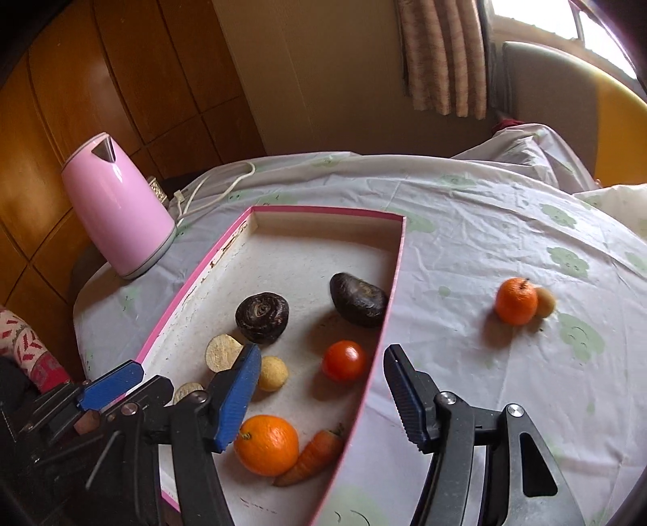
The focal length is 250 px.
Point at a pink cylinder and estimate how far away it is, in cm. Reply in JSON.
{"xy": [122, 214], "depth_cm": 27.1}
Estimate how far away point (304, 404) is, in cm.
15.6
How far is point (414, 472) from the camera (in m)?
0.112
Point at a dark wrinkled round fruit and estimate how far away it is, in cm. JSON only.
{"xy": [261, 314], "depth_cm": 18.6}
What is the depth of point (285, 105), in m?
1.199
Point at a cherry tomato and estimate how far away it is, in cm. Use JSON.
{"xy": [344, 358], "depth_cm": 15.0}
